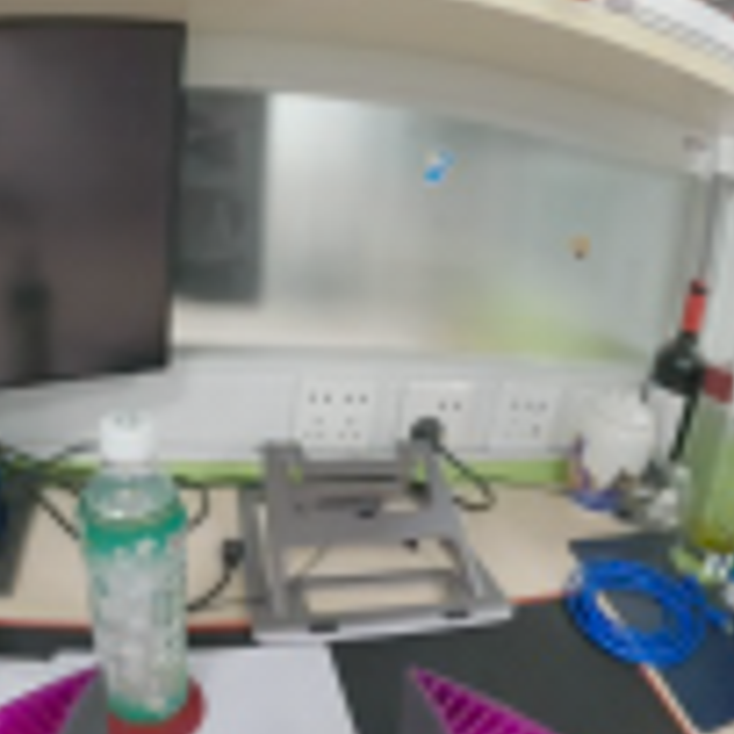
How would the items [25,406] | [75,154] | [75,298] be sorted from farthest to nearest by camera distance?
[25,406] > [75,298] > [75,154]

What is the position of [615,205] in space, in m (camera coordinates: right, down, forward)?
(0.304, -0.197, 0.700)

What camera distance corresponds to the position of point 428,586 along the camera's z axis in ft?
1.822

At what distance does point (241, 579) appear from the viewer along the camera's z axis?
537mm

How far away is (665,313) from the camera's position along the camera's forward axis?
77.3cm

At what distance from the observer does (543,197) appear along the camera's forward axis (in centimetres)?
67.7

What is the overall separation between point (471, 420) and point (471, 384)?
4.4cm

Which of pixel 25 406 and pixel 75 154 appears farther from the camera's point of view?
pixel 25 406

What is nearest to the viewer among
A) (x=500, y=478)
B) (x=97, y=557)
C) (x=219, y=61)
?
(x=97, y=557)

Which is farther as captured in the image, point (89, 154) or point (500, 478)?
point (500, 478)

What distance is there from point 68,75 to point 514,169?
1.499 feet

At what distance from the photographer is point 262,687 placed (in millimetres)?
413

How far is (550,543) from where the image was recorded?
25.44 inches

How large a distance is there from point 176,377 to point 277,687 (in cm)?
33.0

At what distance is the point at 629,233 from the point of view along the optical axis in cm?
71.9

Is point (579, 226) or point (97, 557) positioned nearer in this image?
point (97, 557)

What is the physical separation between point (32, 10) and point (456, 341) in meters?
0.543

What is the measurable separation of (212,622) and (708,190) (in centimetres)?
76.4

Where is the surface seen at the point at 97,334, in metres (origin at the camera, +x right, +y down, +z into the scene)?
(-0.233, -0.032, 0.516)

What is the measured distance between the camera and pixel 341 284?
65.9cm

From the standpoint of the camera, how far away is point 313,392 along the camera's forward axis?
655 millimetres

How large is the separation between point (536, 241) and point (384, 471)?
31.1cm

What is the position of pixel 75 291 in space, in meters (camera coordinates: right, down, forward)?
(-0.243, -0.069, 0.491)
